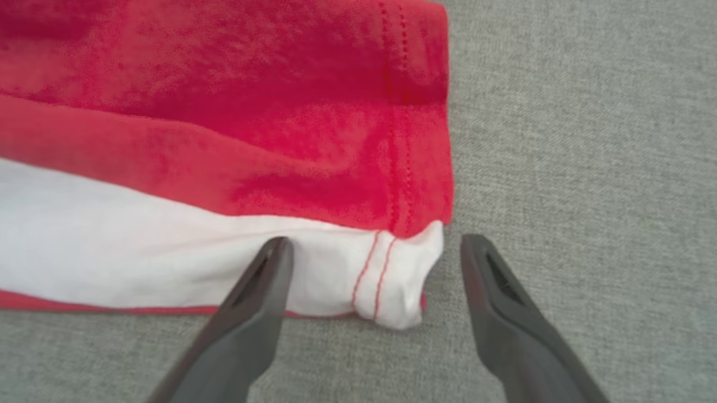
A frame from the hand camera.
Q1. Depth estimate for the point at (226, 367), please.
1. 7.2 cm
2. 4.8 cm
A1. 1

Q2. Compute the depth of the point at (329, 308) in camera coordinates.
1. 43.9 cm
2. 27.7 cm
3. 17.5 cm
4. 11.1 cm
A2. 4

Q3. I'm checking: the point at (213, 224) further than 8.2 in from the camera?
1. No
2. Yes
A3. 1

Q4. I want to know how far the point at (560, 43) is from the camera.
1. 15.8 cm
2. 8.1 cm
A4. 1

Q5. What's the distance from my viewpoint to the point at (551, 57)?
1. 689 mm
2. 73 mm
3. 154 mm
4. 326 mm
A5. 3

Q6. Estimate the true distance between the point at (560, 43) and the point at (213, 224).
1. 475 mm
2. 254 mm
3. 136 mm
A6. 3

